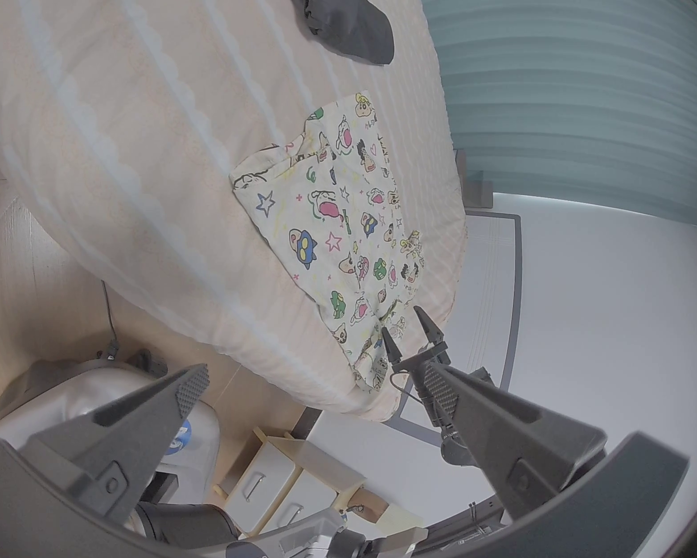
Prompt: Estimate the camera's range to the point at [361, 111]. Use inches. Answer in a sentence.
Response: The distance from the camera to the point at [361, 111] is 13.2 inches.

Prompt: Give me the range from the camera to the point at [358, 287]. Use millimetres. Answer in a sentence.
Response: The point at [358, 287] sits 392 millimetres from the camera.

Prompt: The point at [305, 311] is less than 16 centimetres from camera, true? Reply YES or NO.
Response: NO

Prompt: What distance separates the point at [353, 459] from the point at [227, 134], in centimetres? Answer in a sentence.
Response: In the real scene, the point at [353, 459] and the point at [227, 134] are separated by 125.9 centimetres, point to point.

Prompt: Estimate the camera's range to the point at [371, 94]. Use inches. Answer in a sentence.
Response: The distance from the camera to the point at [371, 94] is 14.2 inches.

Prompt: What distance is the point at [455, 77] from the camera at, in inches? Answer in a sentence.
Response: The point at [455, 77] is at a depth of 43.0 inches.

